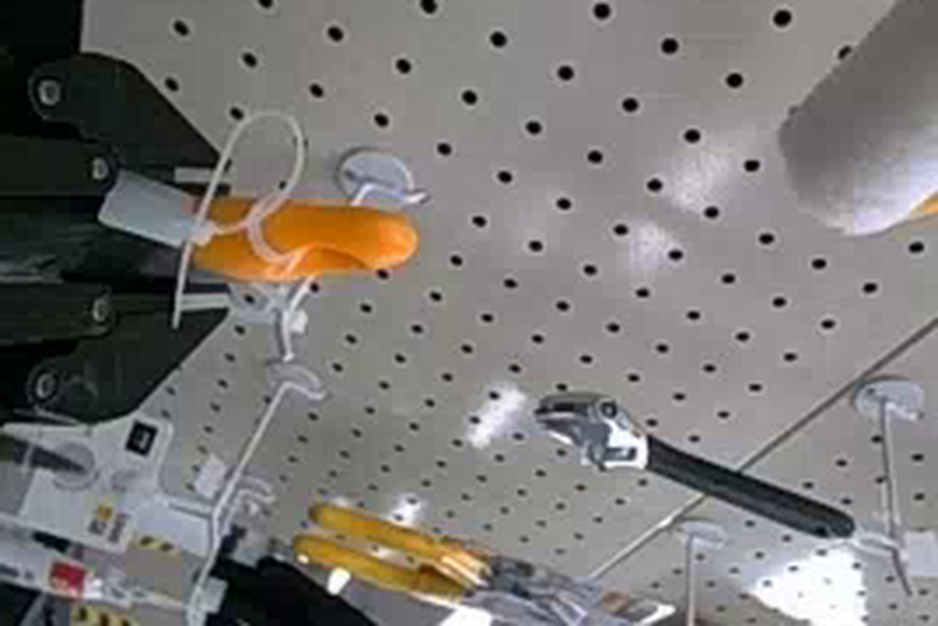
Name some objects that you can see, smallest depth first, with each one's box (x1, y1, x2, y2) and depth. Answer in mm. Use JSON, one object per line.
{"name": "metal pegboard hook", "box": [262, 147, 430, 402], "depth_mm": 333}
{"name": "metal pegboard hook", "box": [850, 378, 924, 595], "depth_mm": 388}
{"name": "yellow handled pliers", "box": [294, 504, 494, 602], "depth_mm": 393}

